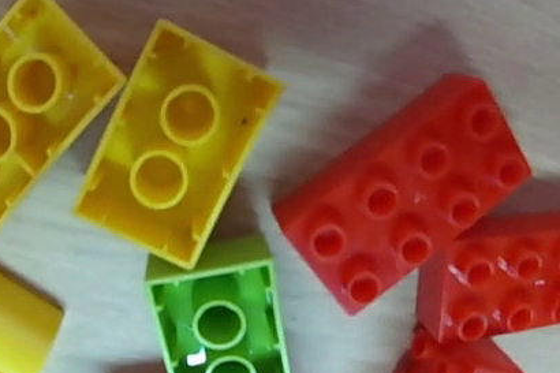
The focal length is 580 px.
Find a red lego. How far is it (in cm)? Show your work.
Position in the image: (407, 187)
Endpoints: (309, 264), (503, 117)
Span in the image = √((503 - 309)² + (264 - 117)²) = 243 px
Real span ≈ 6.1 cm
Depth = focal length × real span / span in the image = 580 × 6.1 / 243 = 14.6 cm
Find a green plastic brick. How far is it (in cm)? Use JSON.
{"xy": [219, 314], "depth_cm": 14.4}
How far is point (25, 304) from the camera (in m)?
0.14
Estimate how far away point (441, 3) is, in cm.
15.0
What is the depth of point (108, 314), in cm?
15.2
